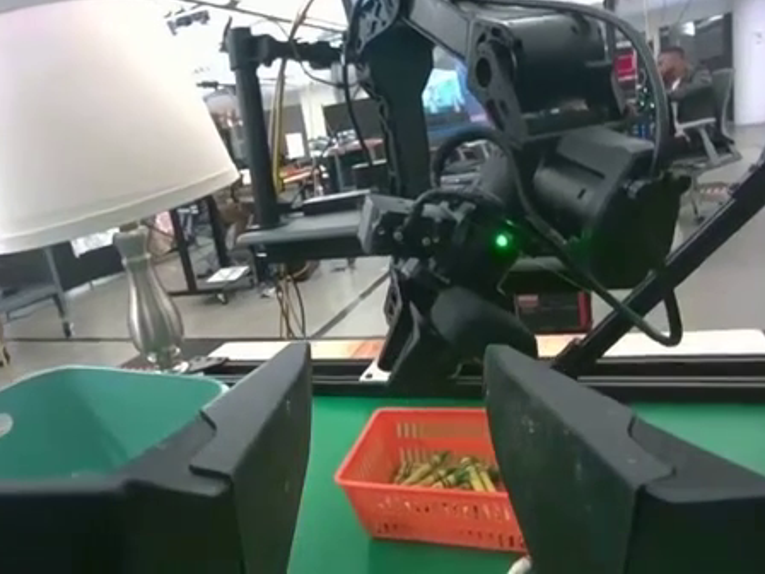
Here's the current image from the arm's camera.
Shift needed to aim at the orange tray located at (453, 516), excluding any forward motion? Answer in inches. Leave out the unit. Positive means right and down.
[2, 10]
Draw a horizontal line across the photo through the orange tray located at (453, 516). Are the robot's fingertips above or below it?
above
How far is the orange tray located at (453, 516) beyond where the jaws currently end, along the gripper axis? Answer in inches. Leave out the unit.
9
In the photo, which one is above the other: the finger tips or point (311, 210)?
point (311, 210)
